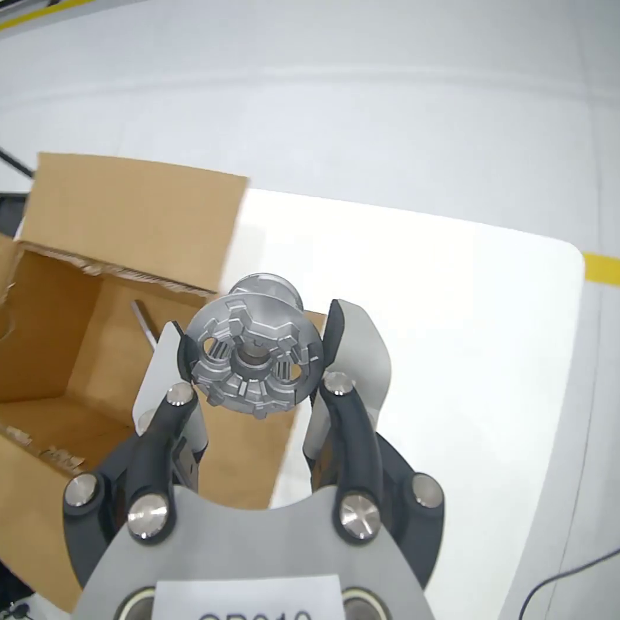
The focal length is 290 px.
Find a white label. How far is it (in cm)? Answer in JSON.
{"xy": [253, 599], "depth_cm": 4.7}
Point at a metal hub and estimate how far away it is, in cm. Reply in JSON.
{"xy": [255, 357], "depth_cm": 11.9}
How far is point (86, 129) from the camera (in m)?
1.399
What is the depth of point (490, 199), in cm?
96.8
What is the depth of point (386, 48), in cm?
116.4
